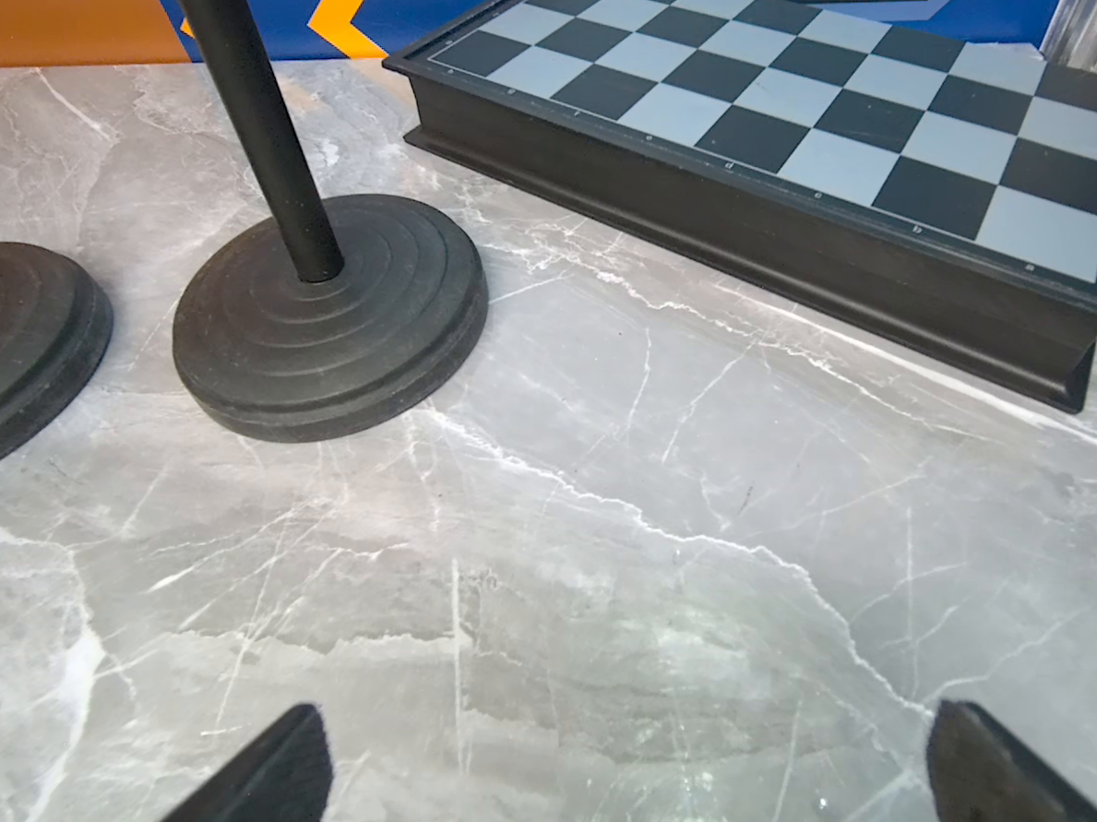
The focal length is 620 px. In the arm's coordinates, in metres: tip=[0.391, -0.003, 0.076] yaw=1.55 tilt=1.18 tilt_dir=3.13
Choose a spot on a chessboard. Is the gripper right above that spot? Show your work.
Chessboard: pixel (925, 182)
Going straight down, the gripper lands at: (641, 814)
Gap right in the picture ≈ 0.105 m
Gap up in the picture ≈ 0.178 m
Picture right, in the arm's axes = (cos(yaw), sin(yaw)) = (cos(1.55), sin(1.55)) = (0.021, 1.000)
Picture up, in the arm's axes = (-sin(yaw), cos(yaw)) = (-1.000, 0.021)
Move = gap right × picture right + gap up × picture up = 0.105 × (0.021, 1.000) + 0.178 × (-1.000, 0.021) = (-0.176, 0.109) m
Target = tip + move = (0.391, -0.003) + (-0.176, 0.109) = (0.215, 0.106) m
Length of the move = √((-0.176)² + 0.109²) = 0.207 m
Lined up (within 0.02 m)? 0.207 ≥ 0.02, so no
